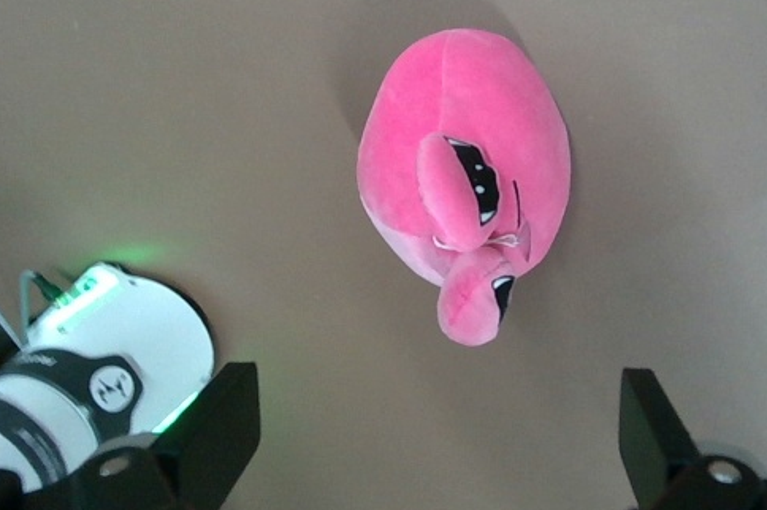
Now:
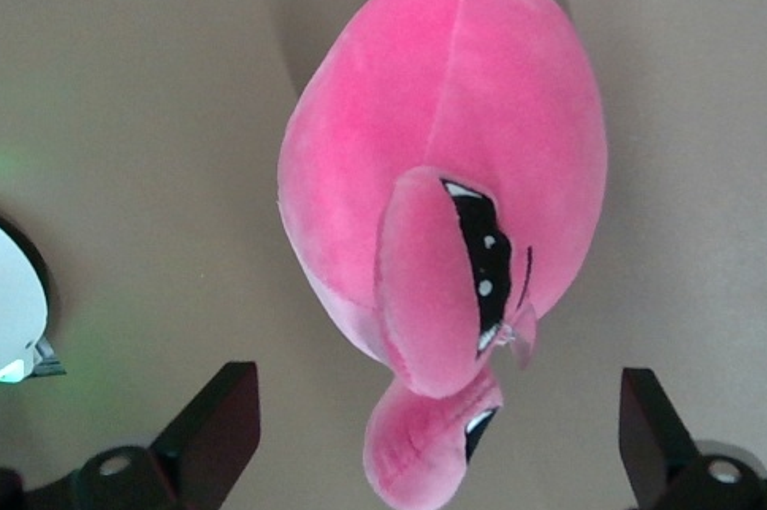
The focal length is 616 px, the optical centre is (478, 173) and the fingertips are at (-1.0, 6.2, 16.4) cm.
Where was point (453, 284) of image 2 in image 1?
[456, 182]
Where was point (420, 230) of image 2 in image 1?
[434, 157]
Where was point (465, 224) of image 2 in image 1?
[461, 156]
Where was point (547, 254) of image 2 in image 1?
[528, 184]
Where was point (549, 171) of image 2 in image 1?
[515, 133]
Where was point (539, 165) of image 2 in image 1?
[508, 130]
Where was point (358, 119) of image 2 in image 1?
[398, 128]
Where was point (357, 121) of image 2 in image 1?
[397, 129]
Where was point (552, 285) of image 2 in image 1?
[542, 210]
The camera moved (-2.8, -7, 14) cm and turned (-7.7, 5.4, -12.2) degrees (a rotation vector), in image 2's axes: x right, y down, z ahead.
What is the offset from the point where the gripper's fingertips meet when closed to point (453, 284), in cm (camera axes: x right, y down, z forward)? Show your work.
Same point in image 1: (456, 182)
Lens distortion: small
Without the rotation = (456, 182) rotated by (7.7, -5.4, 12.2) degrees = (405, 88)
Disparity in y = 88 - 284 = -196 px
Pixels from centre = 88 - 173 = -85 px
Depth = (focal length * move down - pixels from centre * move ahead) / disparity = (616 * (-7) - (-85) * 14) / (-196) = (-4312 - (-1190)) / (-196) = -3122 / (-196) = 15.9 cm
Right of the camera = (x - centre x) * depth / focal length = (453 - 478) * 15.9 / 616 = -0.6 cm
Down from the camera = (y - centre y) * depth / focal length = (284 - 173) * 15.9 / 616 = 2.9 cm
From the fingertips = (right, down, depth) - fingertips = (-0.6, 2.9, 15.9) - (-1.0, 6.2, 16.4) = (0.4, -3.3, -0.5) cm
Is that point where the fingertips would close? no
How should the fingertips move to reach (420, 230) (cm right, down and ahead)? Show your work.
Same point in image 1: (434, 157)
Lens distortion: small
Without the rotation = (434, 157) rotated by (7.7, -5.4, 12.2) degrees = (388, 58)
Disparity in y = 58 - 230 = -172 px
Pixels from centre = 58 - 173 = -115 px
Depth = (focal length * move down - pixels from centre * move ahead) / disparity = (616 * (-7) - (-115) * 14) / (-172) = (-4312 - (-1610)) / (-172) = -2702 / (-172) = 15.7 cm
Right of the camera = (x - centre x) * depth / focal length = (420 - 478) * 15.7 / 616 = -1.5 cm
Down from the camera = (y - centre y) * depth / focal length = (230 - 173) * 15.7 / 616 = 1.5 cm
From the fingertips = (right, down, depth) - fingertips = (-1.5, 1.5, 15.7) - (-1.0, 6.2, 16.4) = (-0.5, -4.7, -0.7) cm
Is that point where the fingertips would close? no
